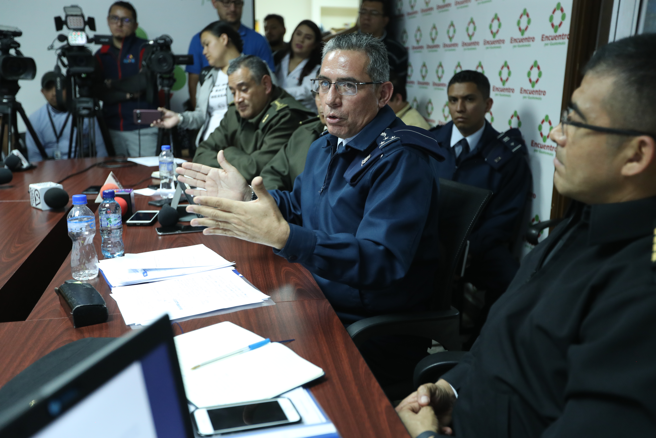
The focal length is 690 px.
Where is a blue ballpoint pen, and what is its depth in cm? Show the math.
Pixel: (236, 352)
Endpoints: (191, 368), (270, 340)
Size in the image = √((270 − 191)² + (368 − 340)²) = 84 px
Actual size ≈ 13.5 cm
Distance from the camera = focal length × actual size ÷ size in the image = 690 × 13.5 ÷ 84 = 110.9 cm
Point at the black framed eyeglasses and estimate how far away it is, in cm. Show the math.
Pixel: (338, 86)
Endpoints: (312, 85), (382, 83)
Size in the image = √((382 − 312)² + (85 − 83)²) = 70 px
Actual size ≈ 15.7 cm
Distance from the camera = focal length × actual size ÷ size in the image = 690 × 15.7 ÷ 70 = 154.8 cm
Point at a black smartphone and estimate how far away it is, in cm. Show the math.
Pixel: (178, 230)
Endpoints: (155, 230), (206, 227)
Size in the image = √((206 − 155)² + (230 − 227)²) = 51 px
Actual size ≈ 12.6 cm
Distance from the camera = focal length × actual size ÷ size in the image = 690 × 12.6 ÷ 51 = 170.5 cm
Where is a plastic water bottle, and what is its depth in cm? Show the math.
Pixel: (82, 240)
Endpoints: (79, 194), (85, 279)
Size in the image = √((85 − 79)² + (279 − 194)²) = 85 px
Actual size ≈ 18.0 cm
Distance from the camera = focal length × actual size ÷ size in the image = 690 × 18.0 ÷ 85 = 146.1 cm
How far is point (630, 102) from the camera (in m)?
0.952
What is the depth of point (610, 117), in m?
0.967
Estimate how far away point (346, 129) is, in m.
1.556
